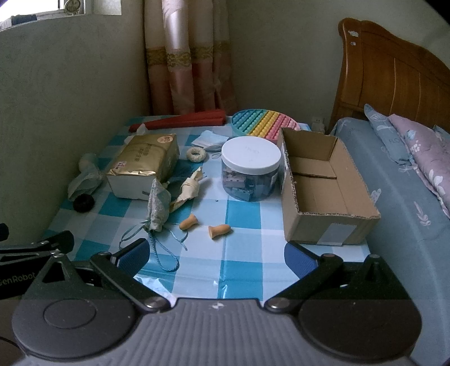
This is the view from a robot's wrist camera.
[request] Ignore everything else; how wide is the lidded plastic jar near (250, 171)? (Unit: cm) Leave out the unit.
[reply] 9
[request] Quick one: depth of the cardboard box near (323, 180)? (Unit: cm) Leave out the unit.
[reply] 37
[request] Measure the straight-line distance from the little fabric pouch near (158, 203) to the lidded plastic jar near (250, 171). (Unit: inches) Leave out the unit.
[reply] 5
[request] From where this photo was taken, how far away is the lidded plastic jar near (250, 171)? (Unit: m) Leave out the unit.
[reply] 0.30
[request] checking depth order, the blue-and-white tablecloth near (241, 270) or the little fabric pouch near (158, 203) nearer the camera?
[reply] blue-and-white tablecloth
